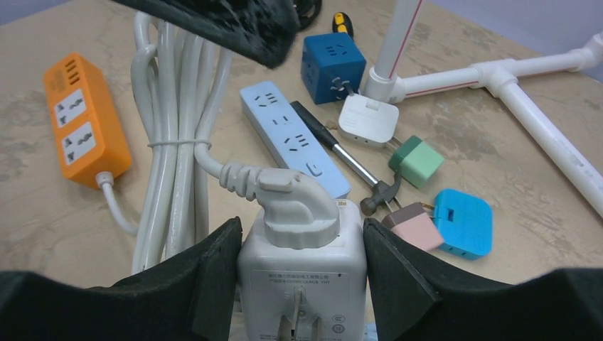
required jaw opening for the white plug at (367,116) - 6 cm
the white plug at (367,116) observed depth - 36 cm
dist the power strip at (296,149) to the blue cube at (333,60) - 12 cm
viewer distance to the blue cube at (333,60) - 35 cm
